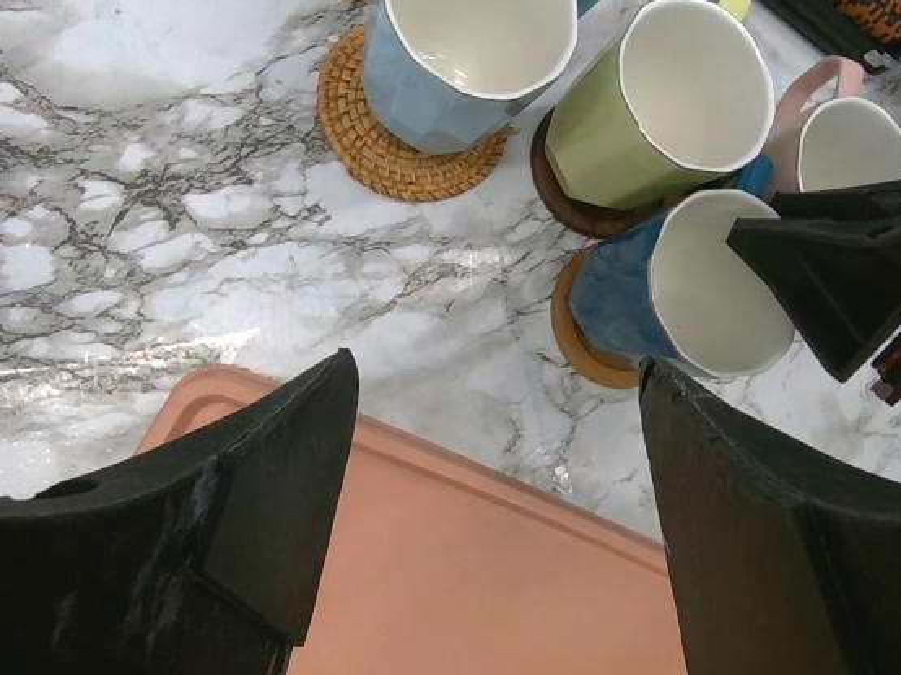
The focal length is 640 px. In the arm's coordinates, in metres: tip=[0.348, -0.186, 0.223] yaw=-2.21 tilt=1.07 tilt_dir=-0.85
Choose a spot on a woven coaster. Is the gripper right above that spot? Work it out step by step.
Woven coaster: at (609, 370)
Where the gripper would land: (376, 385)
Error right in the picture ≈ 0.134 m
Error up in the picture ≈ 0.010 m
Picture right, in the arm's axes = (cos(yaw), sin(yaw)) = (cos(-2.21), sin(-2.21)) = (-0.597, -0.803)
Picture up, in the arm's axes = (-sin(yaw), cos(yaw)) = (0.803, -0.597)
Move = error right × picture right + error up × picture up = 0.134 × (-0.597, -0.803) + 0.010 × (0.803, -0.597) = (-0.072, -0.114) m
Target = tip + move = (0.348, -0.186) + (-0.072, -0.114) = (0.276, -0.300) m
Length of the move = √((-0.072)² + (-0.114)²) = 0.135 m
Lined up (within 0.02 m)? 0.135 ≥ 0.02, so no
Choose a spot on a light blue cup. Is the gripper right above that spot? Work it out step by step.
Light blue cup: at (478, 7)
Where the gripper would land: (376, 385)
Error right in the picture ≈ 0.025 m
Error up in the picture ≈ 0.163 m
Picture right, in the arm's axes = (cos(yaw), sin(yaw)) = (cos(-2.21), sin(-2.21)) = (-0.597, -0.803)
Picture up, in the arm's axes = (-sin(yaw), cos(yaw)) = (0.803, -0.597)
Move = error right × picture right + error up × picture up = 0.025 × (-0.597, -0.803) + 0.163 × (0.803, -0.597) = (0.116, -0.117) m
Target = tip + move = (0.348, -0.186) + (0.116, -0.117) = (0.464, -0.303) m
Length of the move = √(0.116² + (-0.117)²) = 0.165 m
Lined up (within 0.02 m)? 0.165 ≥ 0.02, so no
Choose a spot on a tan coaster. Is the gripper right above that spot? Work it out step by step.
Tan coaster: at (378, 158)
Where the gripper would land: (376, 385)
Error right in the picture ≈ -0.006 m
Error up in the picture ≈ 0.122 m
Picture right, in the arm's axes = (cos(yaw), sin(yaw)) = (cos(-2.21), sin(-2.21)) = (-0.597, -0.803)
Picture up, in the arm's axes = (-sin(yaw), cos(yaw)) = (0.803, -0.597)
Move = error right × picture right + error up × picture up = -0.006 × (-0.597, -0.803) + 0.122 × (0.803, -0.597) = (0.102, -0.068) m
Target = tip + move = (0.348, -0.186) + (0.102, -0.068) = (0.450, -0.254) m
Length of the move = √(0.102² + (-0.068)²) = 0.123 m
Lined up (within 0.02 m)? 0.123 ≥ 0.02, so no
